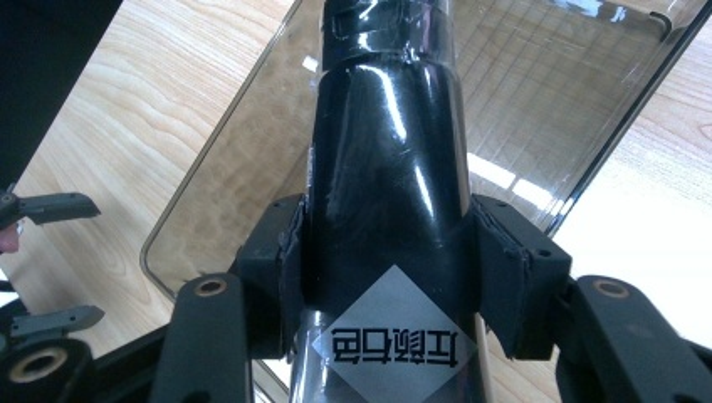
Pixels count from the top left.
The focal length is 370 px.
measured depth of point (309, 267) (mm): 86
distance between point (146, 282) and the black bottle at (387, 180) (mm): 275
real distance point (309, 267) to point (361, 215) (mm): 18
deeper of point (593, 115) and the black bottle at (387, 180): point (593, 115)
point (353, 160) observed depth (mm): 85
